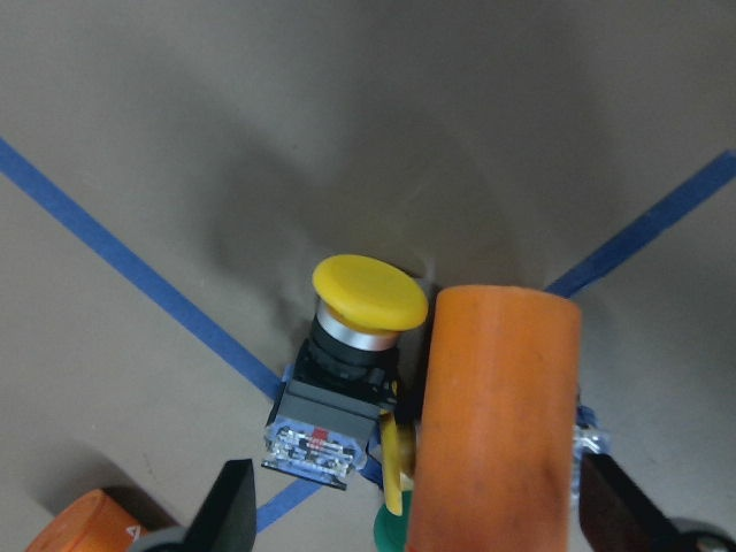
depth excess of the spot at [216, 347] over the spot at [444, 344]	4.2 cm
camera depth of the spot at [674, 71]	16.6 cm
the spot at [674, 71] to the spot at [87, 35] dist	18.5 cm
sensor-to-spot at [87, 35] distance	16.8 cm
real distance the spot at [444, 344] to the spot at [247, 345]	8.2 cm
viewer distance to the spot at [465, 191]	18.2 cm
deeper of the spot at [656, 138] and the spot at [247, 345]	the spot at [247, 345]
